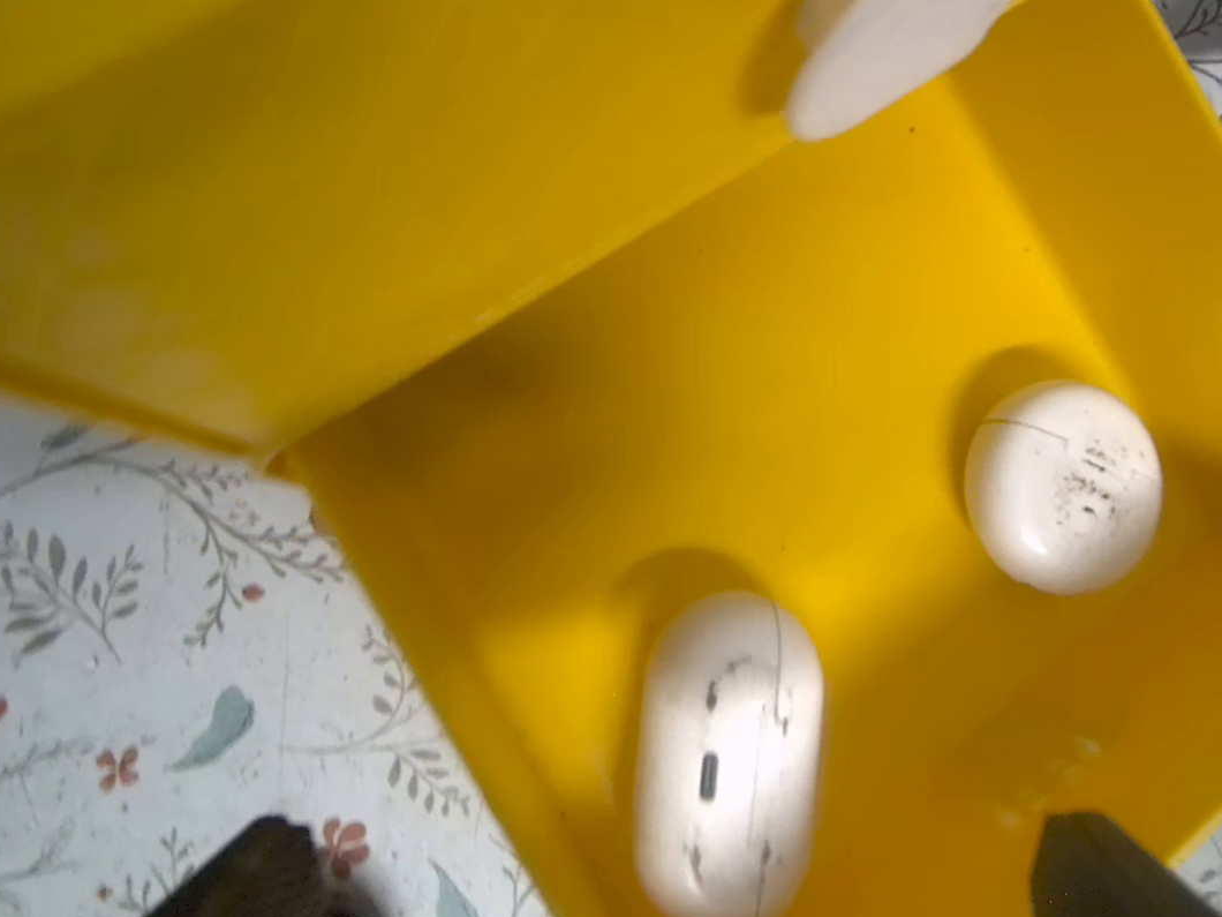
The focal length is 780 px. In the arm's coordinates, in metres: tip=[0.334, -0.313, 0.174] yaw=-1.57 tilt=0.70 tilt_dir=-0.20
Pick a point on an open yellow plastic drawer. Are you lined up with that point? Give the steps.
Open yellow plastic drawer: at (820, 348)
Where the gripper would land if it went straight down: (609, 737)
Gap right in the picture ≈ 0.052 m
Gap up in the picture ≈ 0.085 m
Picture right, in the arm's axes = (cos(yaw), sin(yaw)) = (cos(-1.57), sin(-1.57)) = (0.001, -1.000)
Picture up, in the arm's axes = (-sin(yaw), cos(yaw)) = (1.000, 0.001)
Move = gap right · picture right + gap up · picture up = 0.052 · (0.001, -1.000) + 0.085 · (1.000, 0.001) = (0.085, -0.052) m
Target = tip + move = (0.334, -0.313) + (0.085, -0.052) = (0.419, -0.365) m
Distance to move = √(0.085² + (-0.052)²) = 0.100 m
Lined up (within 0.02 m)? 0.100 ≥ 0.02, so no
